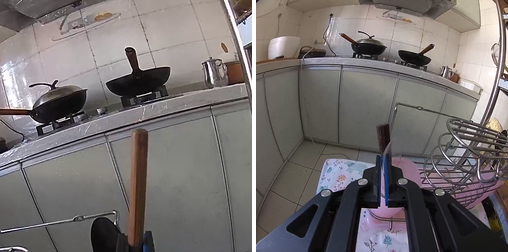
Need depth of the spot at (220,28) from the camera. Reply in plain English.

It's about 1.28 m away.

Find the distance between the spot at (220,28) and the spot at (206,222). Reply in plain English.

The distance is about 1.09 m.

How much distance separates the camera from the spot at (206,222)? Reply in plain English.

It's roughly 0.85 m from the lens.

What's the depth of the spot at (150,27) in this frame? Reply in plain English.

Estimated at 1.34 m.

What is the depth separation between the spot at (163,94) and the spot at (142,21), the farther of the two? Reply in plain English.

The spot at (142,21) is farther by 0.31 m.

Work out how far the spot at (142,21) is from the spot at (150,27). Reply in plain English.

That's roughly 0.06 m.

